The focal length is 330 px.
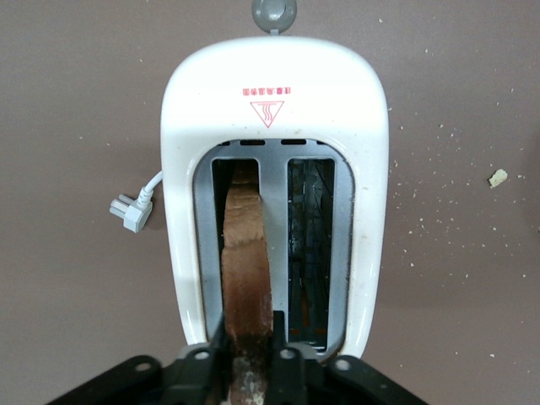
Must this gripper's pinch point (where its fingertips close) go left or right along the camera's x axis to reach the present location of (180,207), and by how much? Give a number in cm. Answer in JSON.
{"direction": "left", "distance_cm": 4.2}

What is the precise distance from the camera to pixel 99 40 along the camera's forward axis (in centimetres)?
30.7

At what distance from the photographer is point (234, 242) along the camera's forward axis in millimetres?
140

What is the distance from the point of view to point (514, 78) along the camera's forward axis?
11.93 inches

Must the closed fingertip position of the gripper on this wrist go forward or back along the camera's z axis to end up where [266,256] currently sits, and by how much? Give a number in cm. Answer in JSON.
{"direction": "back", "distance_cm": 2.7}

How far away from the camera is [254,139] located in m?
0.176

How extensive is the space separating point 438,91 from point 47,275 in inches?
18.75

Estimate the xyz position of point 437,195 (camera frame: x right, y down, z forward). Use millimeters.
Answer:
(172, -11, 340)

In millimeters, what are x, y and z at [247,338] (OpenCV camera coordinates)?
(-10, 54, 134)

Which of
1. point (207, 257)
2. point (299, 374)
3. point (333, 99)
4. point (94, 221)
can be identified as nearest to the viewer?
point (299, 374)

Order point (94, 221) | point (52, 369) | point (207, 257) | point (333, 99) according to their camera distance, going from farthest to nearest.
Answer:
point (52, 369)
point (94, 221)
point (207, 257)
point (333, 99)

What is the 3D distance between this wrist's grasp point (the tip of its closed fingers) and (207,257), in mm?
53

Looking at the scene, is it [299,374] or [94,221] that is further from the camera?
[94,221]

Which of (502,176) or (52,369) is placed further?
(52,369)

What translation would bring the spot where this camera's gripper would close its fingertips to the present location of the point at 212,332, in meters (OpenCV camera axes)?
(-0.029, 0.019, 0.045)

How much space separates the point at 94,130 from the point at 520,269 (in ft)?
1.588

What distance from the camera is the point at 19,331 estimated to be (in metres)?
0.417

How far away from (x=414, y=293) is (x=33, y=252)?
0.448 metres

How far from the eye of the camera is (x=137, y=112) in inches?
12.81

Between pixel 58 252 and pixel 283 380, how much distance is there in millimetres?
377

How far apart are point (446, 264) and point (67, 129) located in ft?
1.419

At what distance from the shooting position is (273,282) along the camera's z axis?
0.659ft

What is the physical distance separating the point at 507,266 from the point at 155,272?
399mm

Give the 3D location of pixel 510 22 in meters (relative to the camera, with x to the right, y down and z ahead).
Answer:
(0.212, -0.163, 0.289)

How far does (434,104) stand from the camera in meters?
0.313

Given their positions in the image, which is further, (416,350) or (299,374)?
(416,350)

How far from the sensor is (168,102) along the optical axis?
169 millimetres
